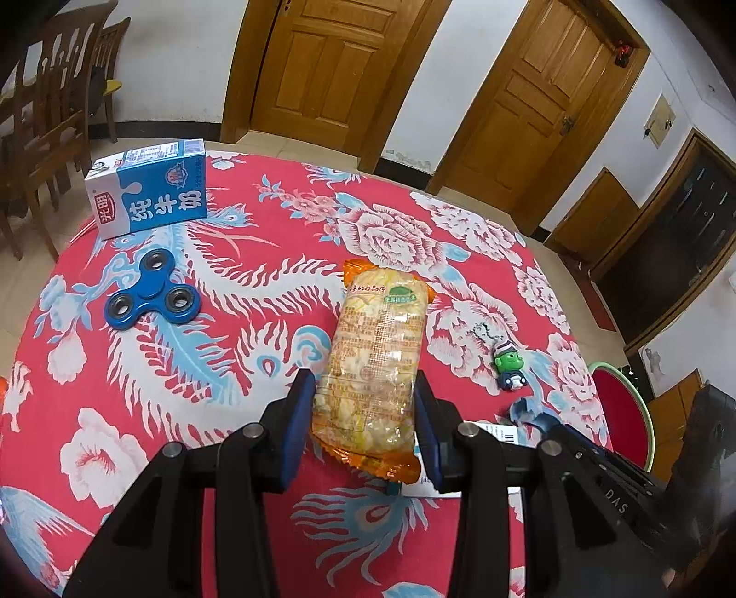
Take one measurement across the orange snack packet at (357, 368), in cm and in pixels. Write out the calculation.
Physical span ≈ 3.9 cm
Edge pixels: (324, 365), (415, 375)
Span in the image = √((415 − 324)² + (375 − 365)²) = 92 px
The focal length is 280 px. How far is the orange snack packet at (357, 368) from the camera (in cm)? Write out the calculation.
Depth = focal length × physical span ÷ span in the image = 280 × 3.9 ÷ 92 = 11.9 cm
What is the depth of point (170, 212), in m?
0.191
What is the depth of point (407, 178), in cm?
163.1
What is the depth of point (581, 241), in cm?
189.9
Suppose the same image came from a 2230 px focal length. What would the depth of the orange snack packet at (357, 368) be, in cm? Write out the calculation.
Depth = focal length × physical span ÷ span in the image = 2230 × 3.9 ÷ 92 = 94.5 cm
